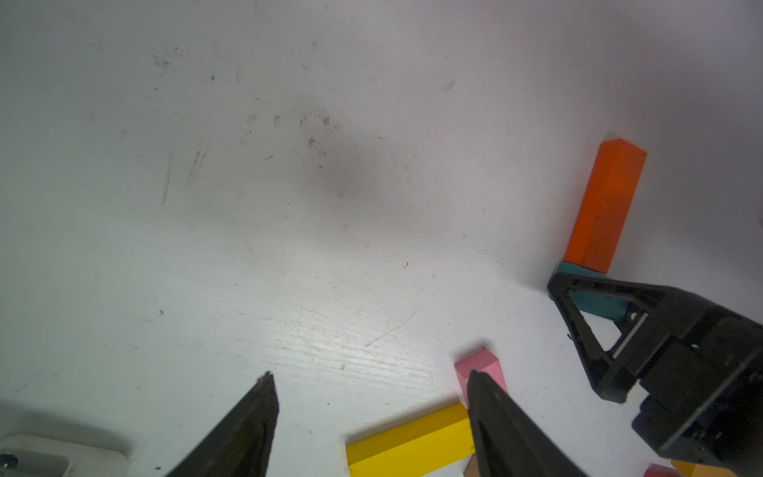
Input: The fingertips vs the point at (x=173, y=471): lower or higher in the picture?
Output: higher
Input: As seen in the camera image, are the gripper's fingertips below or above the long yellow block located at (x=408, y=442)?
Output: above
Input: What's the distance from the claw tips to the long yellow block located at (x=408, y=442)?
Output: 123 mm
